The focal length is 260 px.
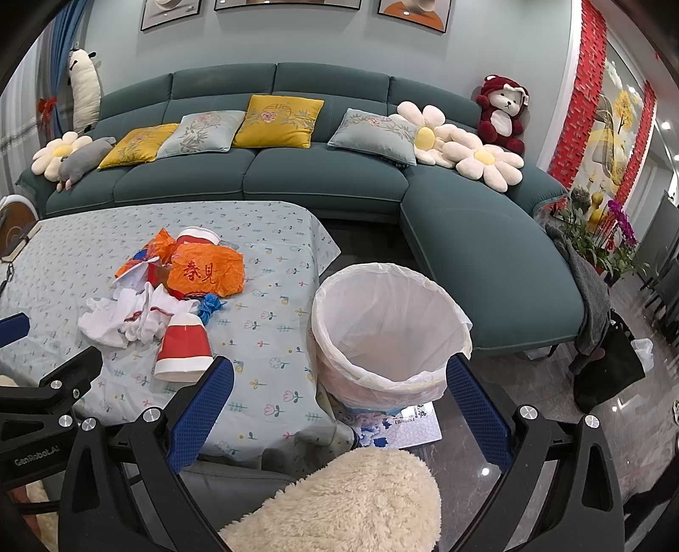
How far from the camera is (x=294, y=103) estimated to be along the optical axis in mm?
1145

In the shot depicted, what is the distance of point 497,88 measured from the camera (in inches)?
46.76

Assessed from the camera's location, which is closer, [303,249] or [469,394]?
[469,394]

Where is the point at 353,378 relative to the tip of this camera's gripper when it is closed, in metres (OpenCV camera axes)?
(0.014, 0.077, 0.179)

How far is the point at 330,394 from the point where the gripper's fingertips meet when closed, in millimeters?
296

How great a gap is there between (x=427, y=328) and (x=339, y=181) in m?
0.76

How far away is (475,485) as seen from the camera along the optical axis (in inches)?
21.86

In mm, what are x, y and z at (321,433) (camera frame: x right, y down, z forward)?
(-25, 191, 303)

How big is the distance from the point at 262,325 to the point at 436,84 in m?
1.94

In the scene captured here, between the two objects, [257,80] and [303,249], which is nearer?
[303,249]

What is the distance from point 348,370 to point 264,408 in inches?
4.49

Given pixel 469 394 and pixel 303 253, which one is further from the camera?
pixel 303 253

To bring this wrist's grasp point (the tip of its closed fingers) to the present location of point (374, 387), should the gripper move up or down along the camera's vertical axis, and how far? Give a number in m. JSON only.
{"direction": "down", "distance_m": 0.087}

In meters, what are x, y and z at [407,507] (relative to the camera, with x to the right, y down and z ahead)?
(0.055, 0.182, 0.154)

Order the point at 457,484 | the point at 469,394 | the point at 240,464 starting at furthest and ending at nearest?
the point at 457,484 → the point at 240,464 → the point at 469,394

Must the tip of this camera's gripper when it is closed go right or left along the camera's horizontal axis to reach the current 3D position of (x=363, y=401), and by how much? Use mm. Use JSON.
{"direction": "right", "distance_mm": 30}

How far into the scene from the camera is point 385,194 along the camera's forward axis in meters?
1.06

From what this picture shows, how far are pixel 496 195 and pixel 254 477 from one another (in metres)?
1.40

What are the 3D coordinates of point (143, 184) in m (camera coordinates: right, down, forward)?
(-0.885, -0.451, 0.869)

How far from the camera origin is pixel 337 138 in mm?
1134

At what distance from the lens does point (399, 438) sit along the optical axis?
1.598 ft

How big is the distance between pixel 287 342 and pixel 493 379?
0.88 meters

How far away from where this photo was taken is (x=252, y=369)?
0.32 m

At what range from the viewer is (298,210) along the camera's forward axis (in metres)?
0.64

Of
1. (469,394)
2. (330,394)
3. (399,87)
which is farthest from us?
(399,87)

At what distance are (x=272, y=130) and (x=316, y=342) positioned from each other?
3.749 feet

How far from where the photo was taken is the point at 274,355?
341mm
